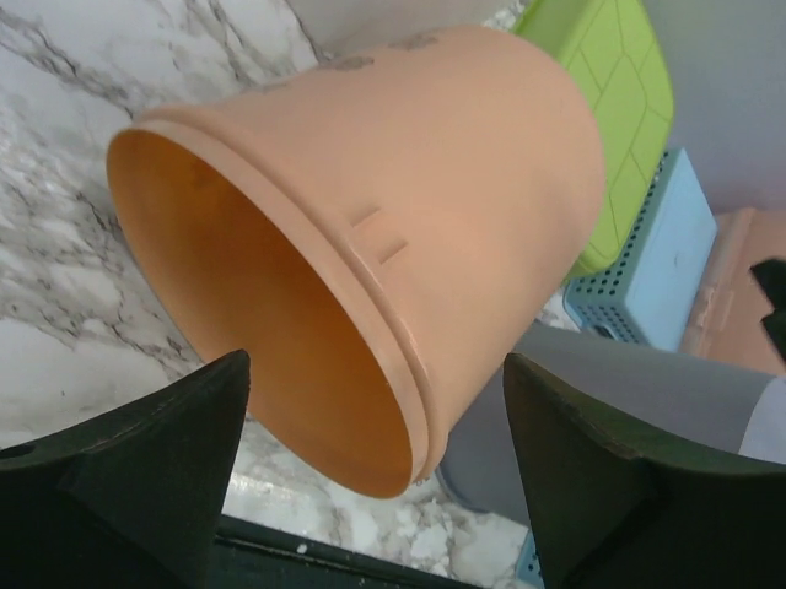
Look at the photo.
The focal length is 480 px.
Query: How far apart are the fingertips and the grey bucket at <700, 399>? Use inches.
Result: 13.6 in
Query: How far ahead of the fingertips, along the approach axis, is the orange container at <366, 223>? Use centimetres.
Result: 5.6 cm
